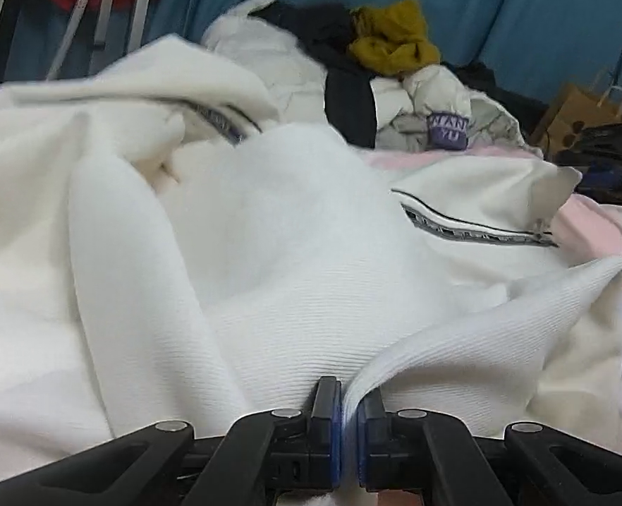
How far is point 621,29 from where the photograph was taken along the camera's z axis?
5.626 ft

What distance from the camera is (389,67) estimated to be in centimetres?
125.4

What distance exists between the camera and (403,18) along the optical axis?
1.364 meters

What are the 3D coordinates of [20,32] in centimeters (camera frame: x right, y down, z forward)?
(-83.3, -62.3, 122.6)

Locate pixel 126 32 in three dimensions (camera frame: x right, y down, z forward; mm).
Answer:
(-526, -618, 1319)

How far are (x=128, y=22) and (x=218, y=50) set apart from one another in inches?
13.44

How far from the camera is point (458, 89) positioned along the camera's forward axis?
4.061 feet

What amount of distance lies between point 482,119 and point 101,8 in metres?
1.076

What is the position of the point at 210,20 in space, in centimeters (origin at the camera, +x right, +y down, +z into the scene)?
(-30.8, -69.2, 143.7)

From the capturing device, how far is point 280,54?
1222 mm

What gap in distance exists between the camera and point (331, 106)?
116.2 centimetres

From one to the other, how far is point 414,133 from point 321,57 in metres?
0.308

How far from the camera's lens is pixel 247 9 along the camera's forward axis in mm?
1389

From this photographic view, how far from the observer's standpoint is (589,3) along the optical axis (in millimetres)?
1642

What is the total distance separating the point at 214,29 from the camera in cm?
125.4

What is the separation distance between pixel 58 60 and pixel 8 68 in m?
0.301
